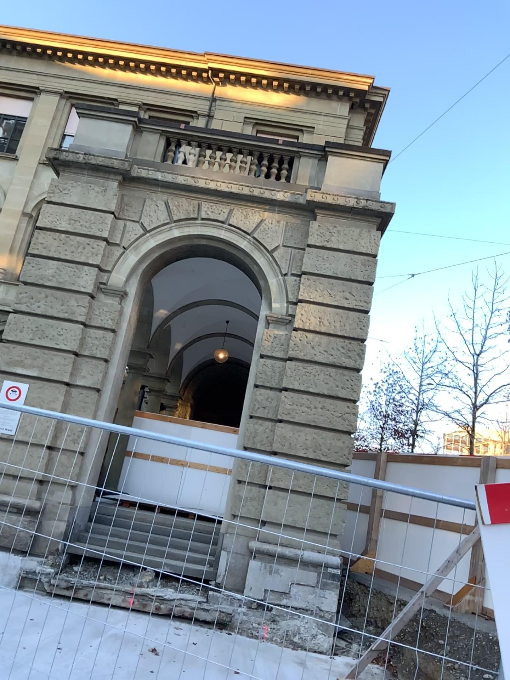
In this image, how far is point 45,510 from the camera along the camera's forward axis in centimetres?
295

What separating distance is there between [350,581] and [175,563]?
81 cm

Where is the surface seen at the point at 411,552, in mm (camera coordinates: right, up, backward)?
(660, -920, -2371)

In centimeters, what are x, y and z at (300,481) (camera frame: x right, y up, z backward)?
(21, -67, -258)

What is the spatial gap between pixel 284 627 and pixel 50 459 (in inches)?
57.8

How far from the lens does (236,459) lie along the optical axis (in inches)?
107

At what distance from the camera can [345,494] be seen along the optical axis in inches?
98.7

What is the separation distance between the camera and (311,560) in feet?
8.14

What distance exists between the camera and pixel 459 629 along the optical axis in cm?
225

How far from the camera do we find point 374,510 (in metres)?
2.47

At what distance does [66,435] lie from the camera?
3037 mm

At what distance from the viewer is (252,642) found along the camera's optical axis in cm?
241

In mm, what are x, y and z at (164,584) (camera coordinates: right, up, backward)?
(-416, -1170, -2631)

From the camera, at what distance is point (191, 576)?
2.62 metres
